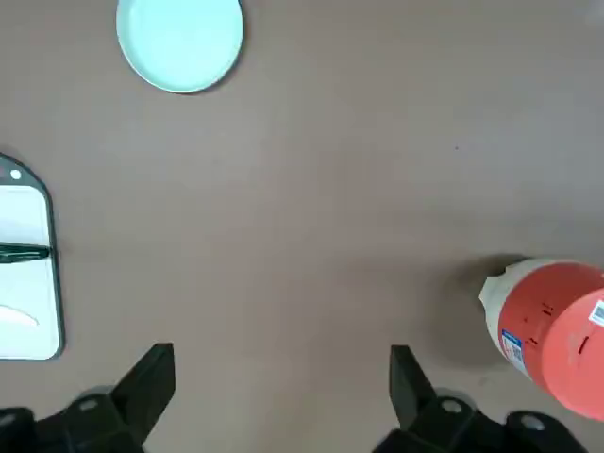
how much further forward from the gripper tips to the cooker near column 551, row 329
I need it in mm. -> Estimated 259 millimeters.
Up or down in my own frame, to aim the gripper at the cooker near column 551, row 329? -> It's down.
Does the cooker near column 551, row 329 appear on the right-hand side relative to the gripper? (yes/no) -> Yes.
